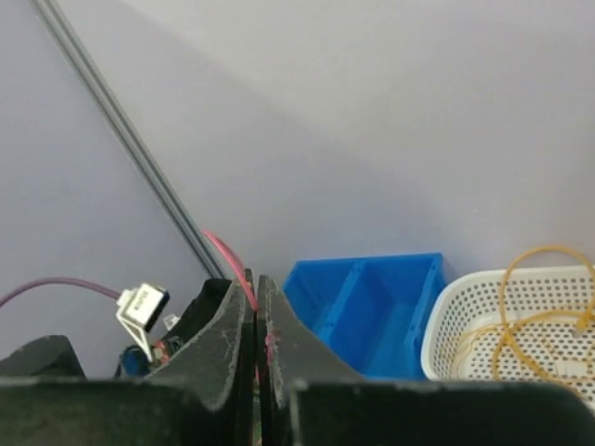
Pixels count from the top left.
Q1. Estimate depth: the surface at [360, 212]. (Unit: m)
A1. 0.903 meters.

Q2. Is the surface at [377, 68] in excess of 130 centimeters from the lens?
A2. Nope.

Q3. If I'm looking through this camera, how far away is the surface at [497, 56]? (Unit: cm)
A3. 64.8 centimeters.

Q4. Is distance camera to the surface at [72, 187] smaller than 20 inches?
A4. Nope.

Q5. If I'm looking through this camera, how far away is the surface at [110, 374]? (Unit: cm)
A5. 94.8 centimeters.

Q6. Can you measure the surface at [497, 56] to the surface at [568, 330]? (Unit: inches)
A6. 16.7 inches.

